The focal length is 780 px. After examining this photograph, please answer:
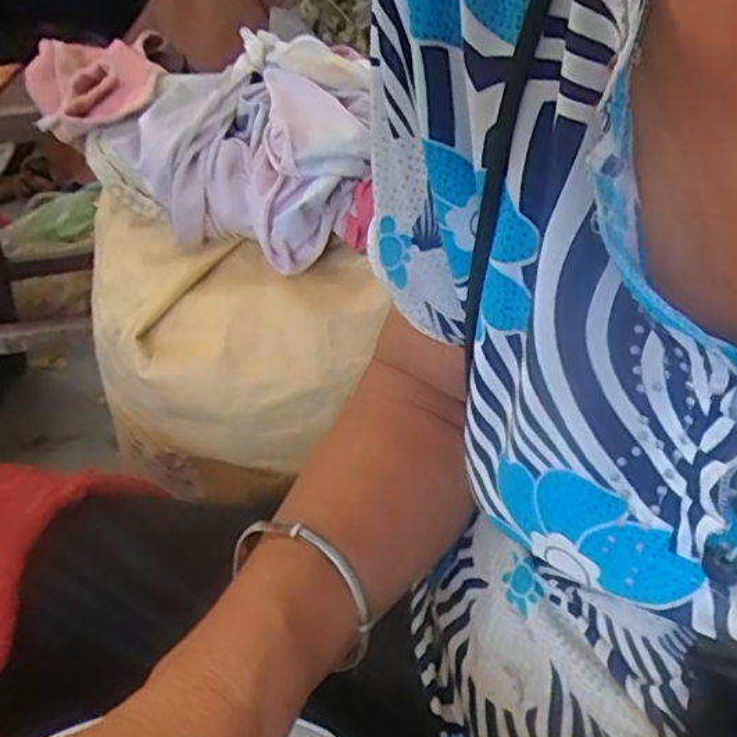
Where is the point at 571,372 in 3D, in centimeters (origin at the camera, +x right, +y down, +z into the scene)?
(6.0, 0.1, 22.9)

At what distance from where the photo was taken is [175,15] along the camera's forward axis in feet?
4.65

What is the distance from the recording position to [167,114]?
0.55 metres

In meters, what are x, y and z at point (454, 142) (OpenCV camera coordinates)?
(0.028, -0.073, 0.251)

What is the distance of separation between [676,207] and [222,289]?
38.3 centimetres

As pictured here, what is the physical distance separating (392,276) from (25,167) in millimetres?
1448

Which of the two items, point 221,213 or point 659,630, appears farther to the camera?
point 221,213

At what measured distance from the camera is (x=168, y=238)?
1.827 ft

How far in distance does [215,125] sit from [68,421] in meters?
0.73

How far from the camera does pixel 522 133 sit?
8.81 inches

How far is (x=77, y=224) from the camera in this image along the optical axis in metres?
1.25

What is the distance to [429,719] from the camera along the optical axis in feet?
1.13

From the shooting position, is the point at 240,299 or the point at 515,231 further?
the point at 240,299

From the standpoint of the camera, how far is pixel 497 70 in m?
0.22

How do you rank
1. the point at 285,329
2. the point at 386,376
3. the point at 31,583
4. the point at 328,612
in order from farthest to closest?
the point at 285,329 → the point at 31,583 → the point at 386,376 → the point at 328,612

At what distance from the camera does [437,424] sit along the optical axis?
33.4cm

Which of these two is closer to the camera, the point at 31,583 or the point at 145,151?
the point at 31,583

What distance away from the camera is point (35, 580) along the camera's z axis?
409 millimetres

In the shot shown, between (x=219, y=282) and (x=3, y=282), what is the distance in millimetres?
636

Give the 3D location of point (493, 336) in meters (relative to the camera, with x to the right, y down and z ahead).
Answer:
(0.041, -0.011, 0.258)

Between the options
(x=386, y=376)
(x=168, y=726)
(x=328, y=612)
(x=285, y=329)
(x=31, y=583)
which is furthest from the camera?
(x=285, y=329)

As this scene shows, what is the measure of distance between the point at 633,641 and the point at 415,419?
12.3 cm

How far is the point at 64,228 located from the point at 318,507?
107.2 centimetres
